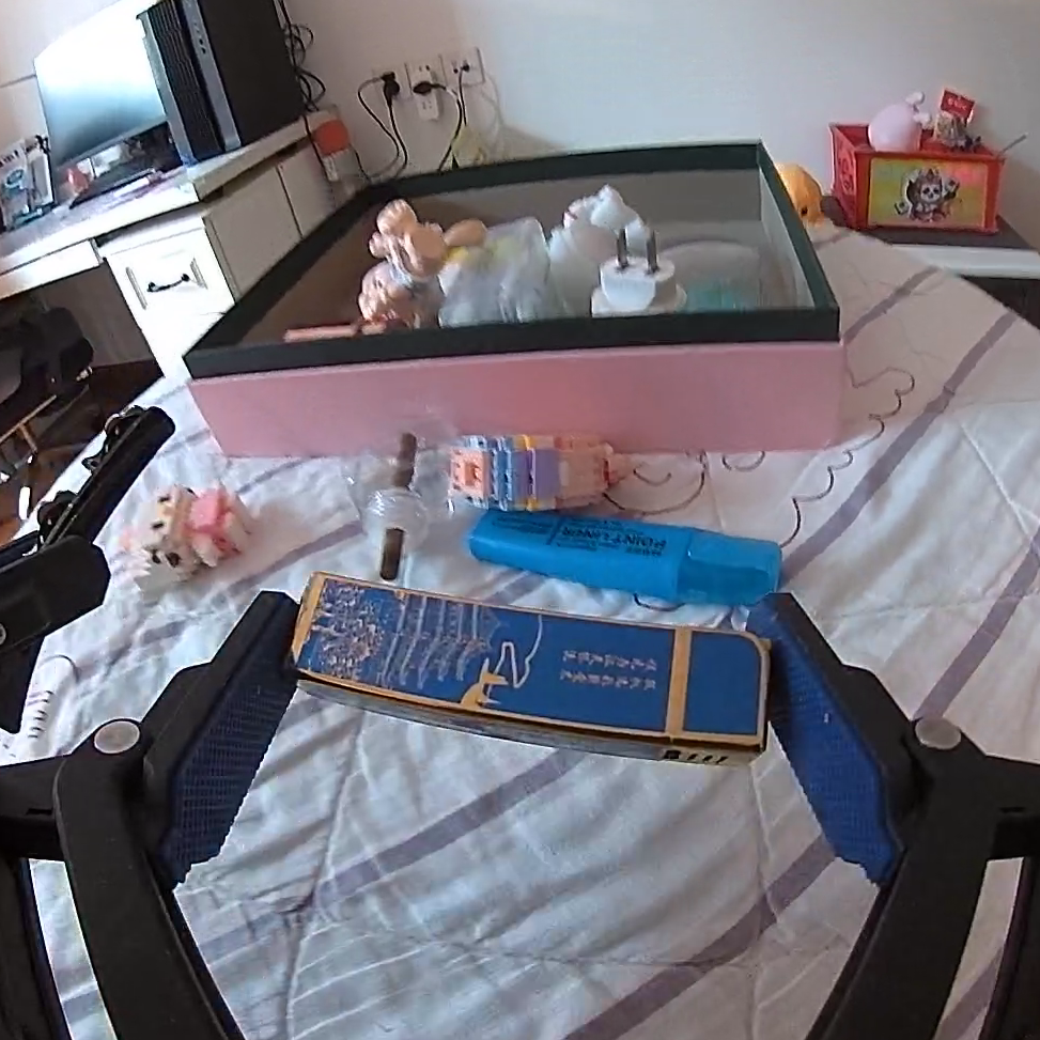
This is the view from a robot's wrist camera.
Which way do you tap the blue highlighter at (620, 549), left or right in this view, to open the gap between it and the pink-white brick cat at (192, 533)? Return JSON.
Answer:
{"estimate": "right"}
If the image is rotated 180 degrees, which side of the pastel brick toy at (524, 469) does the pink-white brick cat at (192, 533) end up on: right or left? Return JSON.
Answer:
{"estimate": "right"}
